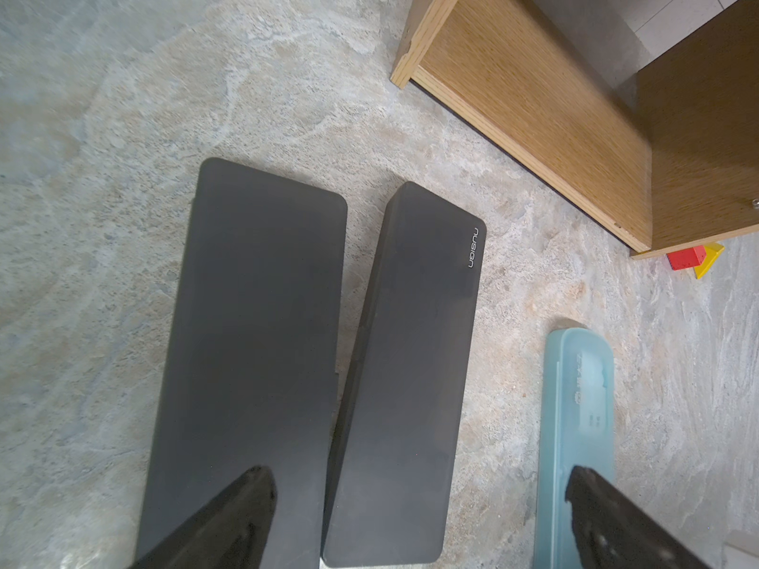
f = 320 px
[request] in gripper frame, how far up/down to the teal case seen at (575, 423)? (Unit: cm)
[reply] 10.8 cm down
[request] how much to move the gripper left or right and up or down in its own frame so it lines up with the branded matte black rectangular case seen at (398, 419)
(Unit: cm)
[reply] 1.3 cm to the left / 4.7 cm down
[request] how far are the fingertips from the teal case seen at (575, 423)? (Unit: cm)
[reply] 20.1 cm
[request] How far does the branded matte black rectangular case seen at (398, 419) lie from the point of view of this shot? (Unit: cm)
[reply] 17.4 cm
